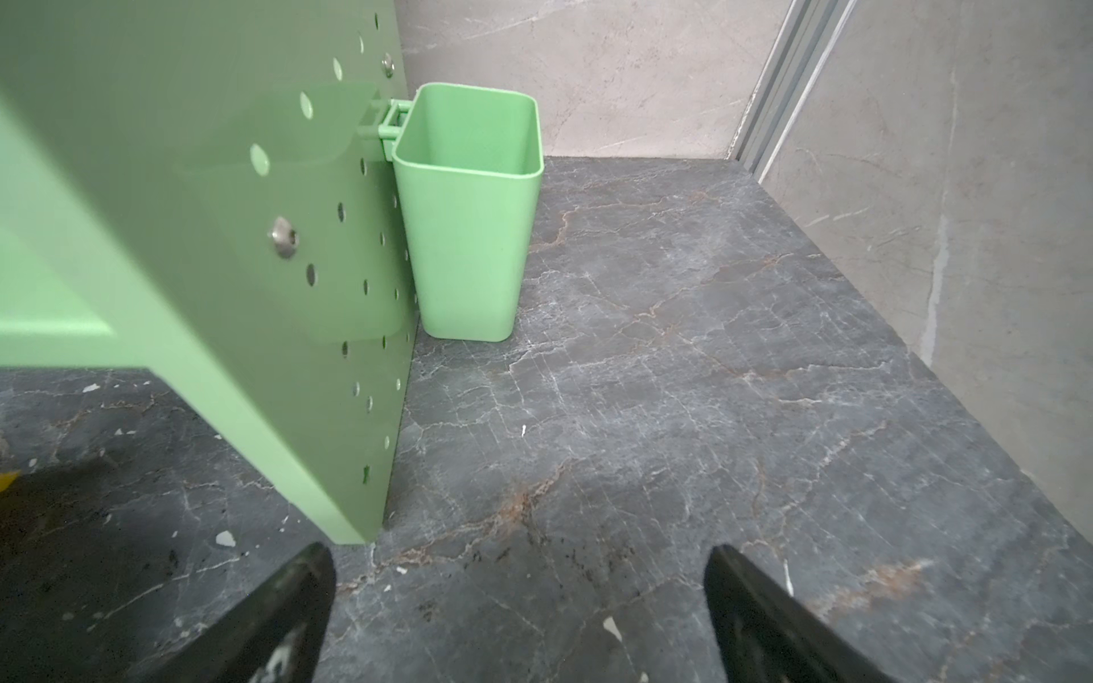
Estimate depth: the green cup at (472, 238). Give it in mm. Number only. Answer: 180
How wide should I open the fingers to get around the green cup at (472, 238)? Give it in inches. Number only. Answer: 2.4
